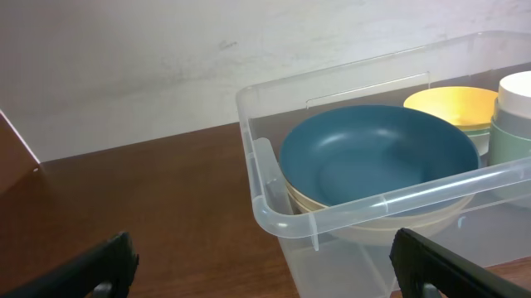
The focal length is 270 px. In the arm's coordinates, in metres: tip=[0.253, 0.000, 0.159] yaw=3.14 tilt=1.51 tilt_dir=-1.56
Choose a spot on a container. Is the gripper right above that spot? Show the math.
Container: at (340, 267)
Spot straight below the gripper: below the picture
Error right in the picture ≈ 0.043 m
Error up in the picture ≈ 0.103 m
Picture right, in the arm's axes = (cos(yaw), sin(yaw)) = (cos(3.14), sin(3.14)) = (-1.000, 0.002)
Picture up, in the arm's axes = (-sin(yaw), cos(yaw)) = (-0.002, -1.000)
Move = error right * picture right + error up * picture up = 0.043 * (-1.000, 0.002) + 0.103 * (-0.002, -1.000) = (-0.043, -0.103) m
Target = tip + move = (0.253, 0.000) + (-0.043, -0.103) = (0.210, -0.103) m
Distance to move = sqrt((-0.043)^2 + (-0.103)^2) = 0.112 m
Lined up (within 0.02 m)? 0.112 >= 0.02, so no
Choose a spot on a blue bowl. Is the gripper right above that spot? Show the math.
Blue bowl: at (362, 151)
Spot straight below the gripper: below the picture
Error right in the picture ≈ 0.110 m
Error up in the picture ≈ 0.256 m
Picture right, in the arm's axes = (cos(yaw), sin(yaw)) = (cos(3.14), sin(3.14)) = (-1.000, 0.002)
Picture up, in the arm's axes = (-sin(yaw), cos(yaw)) = (-0.002, -1.000)
Move = error right * picture right + error up * picture up = 0.110 * (-1.000, 0.002) + 0.256 * (-0.002, -1.000) = (-0.111, -0.256) m
Target = tip + move = (0.253, 0.000) + (-0.111, -0.256) = (0.142, -0.256) m
Distance to move = sqrt((-0.111)^2 + (-0.256)^2) = 0.279 m
Lined up (within 0.02 m)? 0.279 >= 0.02, so no
